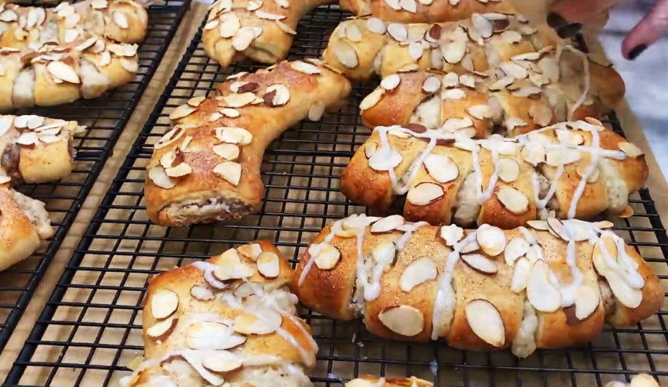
- How far does the camera sit from the braided pastry strip at [478, 283]? A rough figure will do. Spell it out.
- thirteen inches
- The toasted almond slice at [212, 336] is how far from the camera? A rough figure will do. Spell it out.
- twelve inches
- Nearer to camera: the pastry with white icing at [497, 173], or the surface at [418, 59]?
- the pastry with white icing at [497, 173]
- In this picture, how far from the camera is the surface at [501, 268]? A rough figure will do. Spell it out.
- thirteen inches
- If you stretched a string from the braided pastry strip at [478, 283] straight to the pastry with white icing at [497, 173], how long would it be? A rough figure will do. Spell it out.
- two inches
- What's the range from the camera to the surface at [107, 275]? A rough figure will do. Spell it out.
- fourteen inches
- dist the surface at [454, 105] to the surface at [501, 268]? A rough figure will do. Spell it out.
- four inches
- Camera distance of the surface at [454, 105]? A rough figure will do. Spell it out.
- sixteen inches
